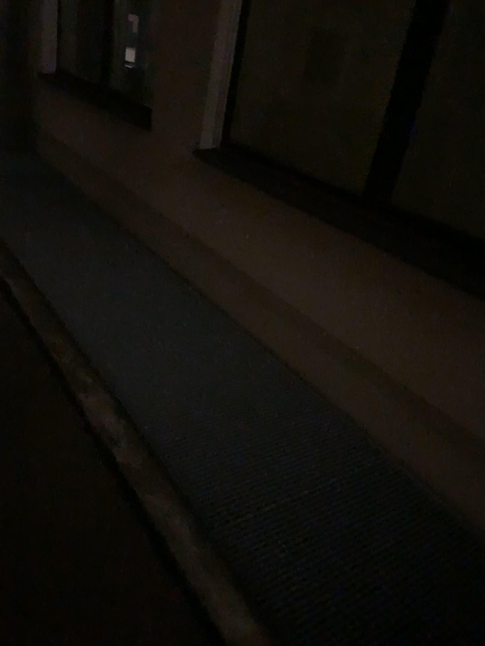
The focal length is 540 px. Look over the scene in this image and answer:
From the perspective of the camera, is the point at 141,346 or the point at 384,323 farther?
the point at 141,346

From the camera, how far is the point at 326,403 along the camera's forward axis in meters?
2.54

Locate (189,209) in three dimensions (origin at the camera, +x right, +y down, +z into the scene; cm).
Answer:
(-34, -69, 345)

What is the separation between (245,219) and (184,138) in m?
0.85

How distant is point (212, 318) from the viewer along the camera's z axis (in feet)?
10.1

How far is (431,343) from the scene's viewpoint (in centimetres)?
207

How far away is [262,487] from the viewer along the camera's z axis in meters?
1.96

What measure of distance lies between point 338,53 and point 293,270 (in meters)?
1.30

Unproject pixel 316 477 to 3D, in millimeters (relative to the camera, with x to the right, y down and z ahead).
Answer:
(284, 617, 2053)

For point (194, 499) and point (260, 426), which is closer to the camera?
point (194, 499)

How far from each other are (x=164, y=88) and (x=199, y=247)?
1.06 metres

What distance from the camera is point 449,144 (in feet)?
8.20

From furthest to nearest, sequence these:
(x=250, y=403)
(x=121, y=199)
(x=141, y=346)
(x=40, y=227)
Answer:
(x=121, y=199), (x=40, y=227), (x=141, y=346), (x=250, y=403)

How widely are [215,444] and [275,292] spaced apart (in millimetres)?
992

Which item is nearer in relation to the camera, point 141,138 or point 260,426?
point 260,426

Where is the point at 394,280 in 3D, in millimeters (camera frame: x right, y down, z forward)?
(622, -147, 2188)

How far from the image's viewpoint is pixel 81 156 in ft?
15.9

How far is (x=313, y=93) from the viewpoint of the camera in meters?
3.18

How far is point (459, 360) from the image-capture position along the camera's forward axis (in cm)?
198

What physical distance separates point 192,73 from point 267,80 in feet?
1.53

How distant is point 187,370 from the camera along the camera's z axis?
256 centimetres

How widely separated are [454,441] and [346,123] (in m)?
1.85

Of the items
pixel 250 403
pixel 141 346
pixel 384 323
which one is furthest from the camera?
pixel 141 346
